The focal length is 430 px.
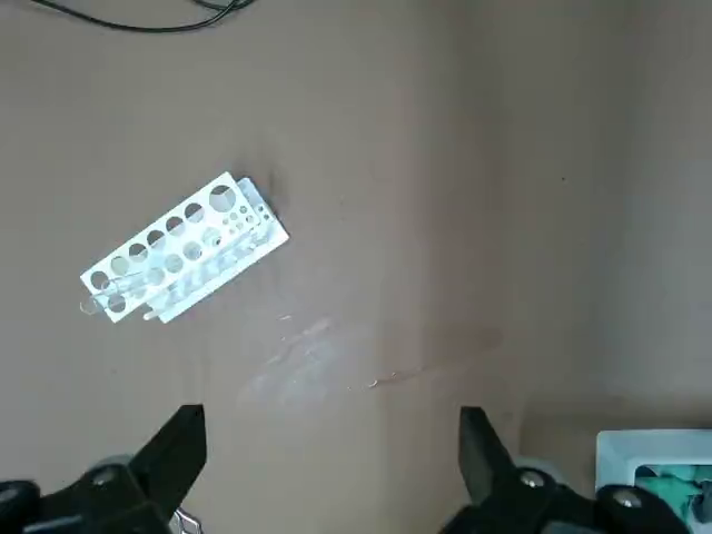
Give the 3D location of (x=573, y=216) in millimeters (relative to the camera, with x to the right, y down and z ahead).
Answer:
(292, -77, 582)

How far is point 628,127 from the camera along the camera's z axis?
563 mm

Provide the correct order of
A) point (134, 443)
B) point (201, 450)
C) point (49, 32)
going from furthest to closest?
point (134, 443) → point (49, 32) → point (201, 450)

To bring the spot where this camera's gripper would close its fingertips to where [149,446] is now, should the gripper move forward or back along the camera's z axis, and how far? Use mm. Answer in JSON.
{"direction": "back", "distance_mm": 47}

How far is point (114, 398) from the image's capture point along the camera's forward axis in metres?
0.64

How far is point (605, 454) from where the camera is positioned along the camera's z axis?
0.60 metres

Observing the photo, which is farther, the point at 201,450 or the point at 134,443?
the point at 134,443

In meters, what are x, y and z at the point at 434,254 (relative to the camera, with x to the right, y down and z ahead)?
(0.105, -0.026, 0.594)

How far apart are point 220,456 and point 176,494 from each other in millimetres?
588

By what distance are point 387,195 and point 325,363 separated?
0.829 ft

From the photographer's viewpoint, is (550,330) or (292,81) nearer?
(292,81)

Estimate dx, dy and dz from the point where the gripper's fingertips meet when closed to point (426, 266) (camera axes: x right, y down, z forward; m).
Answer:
(0.103, -0.060, 0.440)

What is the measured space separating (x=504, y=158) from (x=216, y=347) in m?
0.48

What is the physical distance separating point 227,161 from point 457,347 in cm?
40.9

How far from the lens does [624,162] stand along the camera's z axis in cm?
57.0

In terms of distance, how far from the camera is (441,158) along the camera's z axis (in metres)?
0.57

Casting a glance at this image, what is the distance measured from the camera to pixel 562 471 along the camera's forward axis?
0.64 meters

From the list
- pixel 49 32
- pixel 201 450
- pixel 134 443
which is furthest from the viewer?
pixel 134 443

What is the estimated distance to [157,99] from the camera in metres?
0.57

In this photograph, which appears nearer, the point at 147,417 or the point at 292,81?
the point at 292,81

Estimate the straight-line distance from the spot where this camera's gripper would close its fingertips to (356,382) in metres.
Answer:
0.48

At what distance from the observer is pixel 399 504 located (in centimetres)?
65.2

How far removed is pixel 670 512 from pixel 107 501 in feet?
0.37

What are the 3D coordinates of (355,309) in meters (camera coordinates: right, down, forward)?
(-0.003, 0.051, 0.608)

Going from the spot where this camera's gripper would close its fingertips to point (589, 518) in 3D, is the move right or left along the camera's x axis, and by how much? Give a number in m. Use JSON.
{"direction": "right", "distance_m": 0.057}

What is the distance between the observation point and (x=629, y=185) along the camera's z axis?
574 mm

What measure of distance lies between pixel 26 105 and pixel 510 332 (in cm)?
72.9
